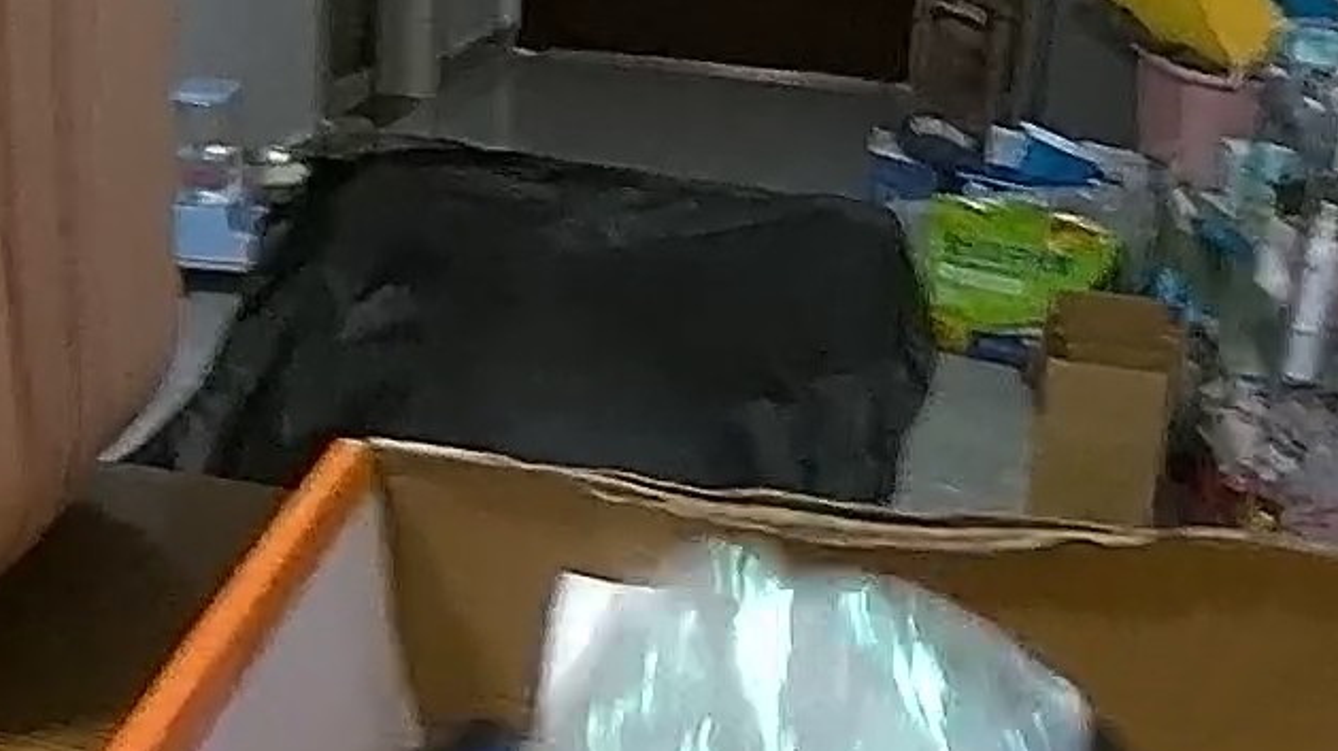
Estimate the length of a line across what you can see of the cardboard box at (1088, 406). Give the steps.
Actual span ≈ 17.2 cm
Edge pixels: (1037, 399), (1169, 419)
Span in pixels = √((1169 - 1037)² + (419 - 399)²) = 134 px
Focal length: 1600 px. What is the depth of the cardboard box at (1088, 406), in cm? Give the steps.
Depth = focal length · actual span / span in pixels = 1600 · 17.2 / 134 = 205.4 cm
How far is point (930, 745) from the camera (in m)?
0.124
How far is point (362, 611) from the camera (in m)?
0.283
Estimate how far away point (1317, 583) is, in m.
0.291
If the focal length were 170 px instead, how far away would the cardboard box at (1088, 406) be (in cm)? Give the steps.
Depth = focal length · actual span / span in pixels = 170 · 17.2 / 134 = 21.8 cm
